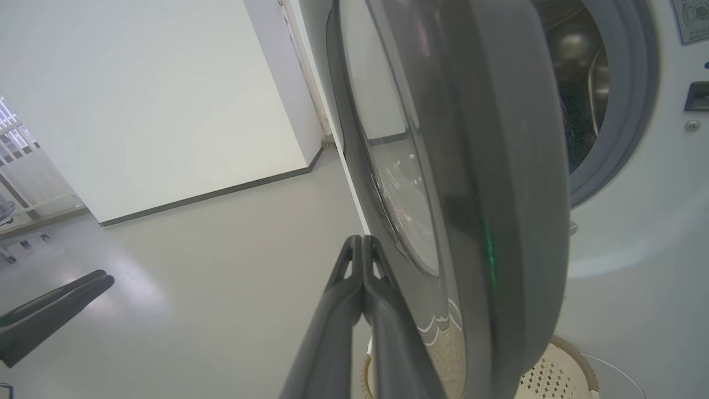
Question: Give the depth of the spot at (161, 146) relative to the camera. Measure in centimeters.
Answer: It's about 168.6cm away.

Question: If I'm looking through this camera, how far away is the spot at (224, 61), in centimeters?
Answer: The depth is 143.2cm.

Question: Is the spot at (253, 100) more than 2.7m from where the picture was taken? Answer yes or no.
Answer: no

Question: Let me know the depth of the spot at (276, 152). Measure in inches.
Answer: I'd say 68.4in.

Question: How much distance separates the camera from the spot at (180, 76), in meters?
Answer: The depth is 1.508m.

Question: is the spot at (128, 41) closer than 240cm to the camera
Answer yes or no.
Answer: yes

